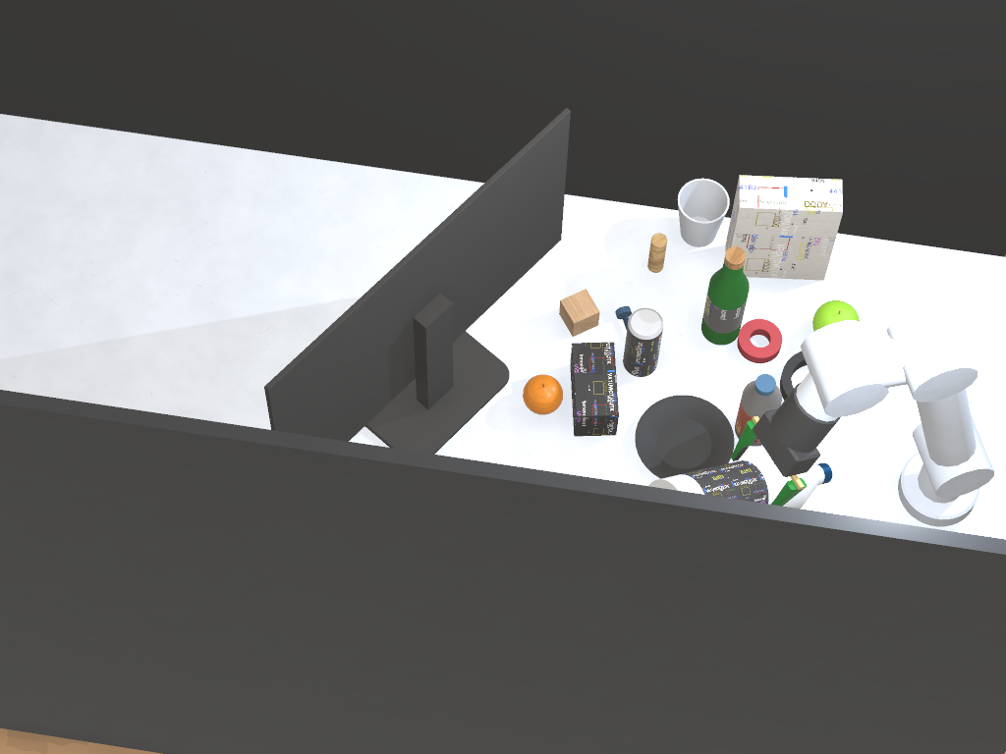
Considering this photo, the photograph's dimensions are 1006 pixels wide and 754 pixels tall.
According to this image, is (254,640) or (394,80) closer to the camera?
(254,640)

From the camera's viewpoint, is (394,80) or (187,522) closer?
(187,522)

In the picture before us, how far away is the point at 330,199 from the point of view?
12.644ft

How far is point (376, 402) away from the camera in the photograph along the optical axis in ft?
11.69

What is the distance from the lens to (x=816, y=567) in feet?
10.15

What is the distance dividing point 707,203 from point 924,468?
1.844 ft

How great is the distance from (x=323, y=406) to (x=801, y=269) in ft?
2.72

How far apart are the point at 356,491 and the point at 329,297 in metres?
0.73

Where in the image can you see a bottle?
[726,299]

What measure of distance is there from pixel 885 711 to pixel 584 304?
0.76m

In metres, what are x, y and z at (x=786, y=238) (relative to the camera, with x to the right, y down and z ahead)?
(0.430, -0.211, 3.687)

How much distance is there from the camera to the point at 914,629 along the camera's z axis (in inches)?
127.16

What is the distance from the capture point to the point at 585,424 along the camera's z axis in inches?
143.32

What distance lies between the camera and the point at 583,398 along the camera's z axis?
3.63m

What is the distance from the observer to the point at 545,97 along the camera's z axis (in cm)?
413.3

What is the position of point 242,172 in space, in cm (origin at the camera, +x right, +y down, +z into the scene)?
(-41.5, -32.6, 387.4)

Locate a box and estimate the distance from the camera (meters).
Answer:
(593, 389), 3.634 meters

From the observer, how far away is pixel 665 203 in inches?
172.56

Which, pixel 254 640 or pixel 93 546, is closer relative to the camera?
pixel 93 546
